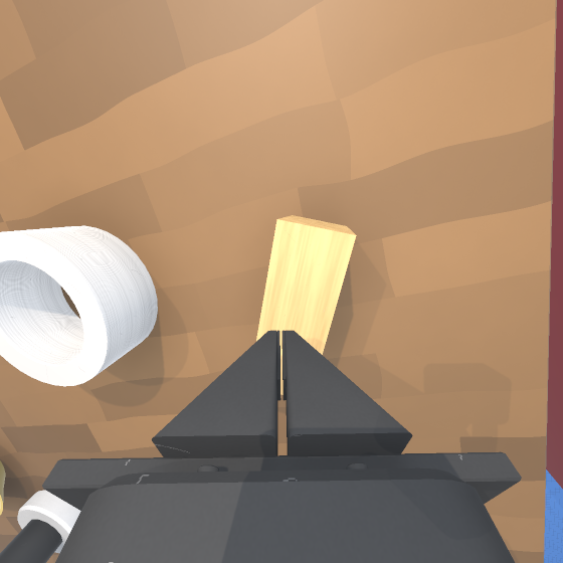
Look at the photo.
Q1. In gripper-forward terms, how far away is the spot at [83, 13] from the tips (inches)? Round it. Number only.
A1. 5

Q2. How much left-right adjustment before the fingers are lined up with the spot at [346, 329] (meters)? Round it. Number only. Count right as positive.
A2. +0.05

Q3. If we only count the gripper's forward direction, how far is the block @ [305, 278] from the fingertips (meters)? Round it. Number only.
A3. 0.02

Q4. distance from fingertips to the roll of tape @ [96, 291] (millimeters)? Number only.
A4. 120

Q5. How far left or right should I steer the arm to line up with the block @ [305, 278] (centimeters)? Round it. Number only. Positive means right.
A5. +1

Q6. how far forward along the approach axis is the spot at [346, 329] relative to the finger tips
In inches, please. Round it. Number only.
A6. 2

